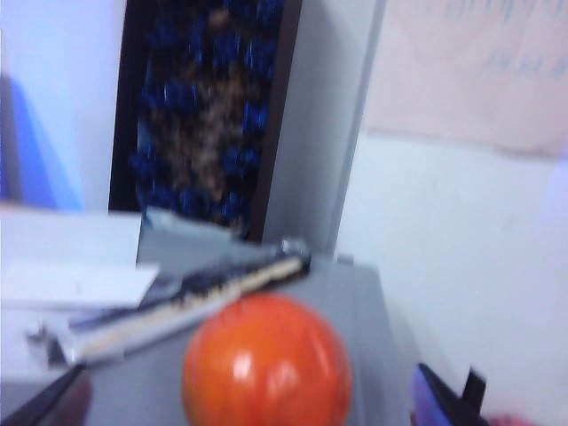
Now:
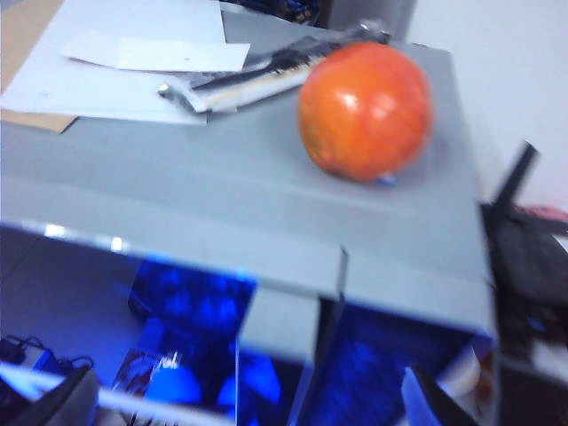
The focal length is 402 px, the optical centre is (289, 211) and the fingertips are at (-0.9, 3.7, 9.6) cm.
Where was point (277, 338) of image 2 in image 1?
out of view
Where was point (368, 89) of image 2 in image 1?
[263, 362]
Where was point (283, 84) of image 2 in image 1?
[186, 320]
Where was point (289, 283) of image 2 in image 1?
out of view
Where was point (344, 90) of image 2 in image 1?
[234, 361]
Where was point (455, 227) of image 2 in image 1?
out of view
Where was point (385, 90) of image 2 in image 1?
[284, 362]
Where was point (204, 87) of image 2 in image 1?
[87, 327]
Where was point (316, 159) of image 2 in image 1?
out of view
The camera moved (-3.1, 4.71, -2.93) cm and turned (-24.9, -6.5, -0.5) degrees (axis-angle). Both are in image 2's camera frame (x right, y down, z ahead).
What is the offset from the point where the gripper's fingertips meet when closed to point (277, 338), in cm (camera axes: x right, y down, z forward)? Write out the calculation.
In image 1: out of view, so can't triangulate
Depth ≈ 18.7 cm
Right of the camera = (x - centre x) * depth / focal length = (277 - 289) * 18.7 / 402 = -0.6 cm
Down from the camera = (y - centre y) * depth / focal length = (338 - 211) * 18.7 / 402 = 5.9 cm
From the fingertips = (right, down, depth) - fingertips = (-0.6, 5.9, 18.7) - (-0.9, 3.7, 9.6) = (0.3, 2.2, 9.1) cm
Between the fingers? no
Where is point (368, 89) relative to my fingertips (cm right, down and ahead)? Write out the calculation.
In image 1: (263, 362)
Lens distortion: small
Without the rotation = (263, 362) rotated by (24.9, 6.5, 0.5) degrees = (309, 180)
Parallax in y = 180 - 89 = 91 px
Pixels from centre = 180 - 211 = -31 px
Depth = (focal length * move down - pixels from centre * move ahead) / parallax = (402 * 4.71 - (-31) * (-2.93)) / 91 = (1893.42 - 90.83) / 91 = 1802.59 / 91 = 19.8 cm
Right of the camera = (x - centre x) * depth / focal length = (368 - 289) * 19.8 / 402 = 3.9 cm
Down from the camera = (y - centre y) * depth / focal length = (89 - 211) * 19.8 / 402 = -6.0 cm
From the fingertips = (right, down, depth) - fingertips = (3.9, -6.0, 19.8) - (-0.9, 3.7, 9.6) = (4.8, -9.7, 10.2) cm
Between the fingers? no
